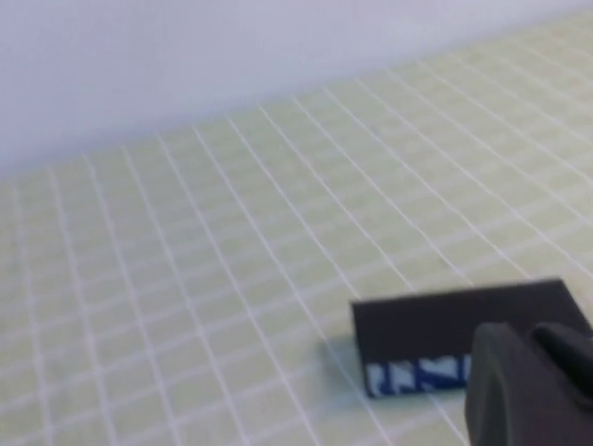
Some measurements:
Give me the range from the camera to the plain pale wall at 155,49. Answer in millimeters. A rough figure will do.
805
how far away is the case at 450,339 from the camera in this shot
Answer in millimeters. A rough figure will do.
483
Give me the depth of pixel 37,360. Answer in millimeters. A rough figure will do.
580
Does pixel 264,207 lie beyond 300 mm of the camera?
yes
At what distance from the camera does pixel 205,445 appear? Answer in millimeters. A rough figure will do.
485
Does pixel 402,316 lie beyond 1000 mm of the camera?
no
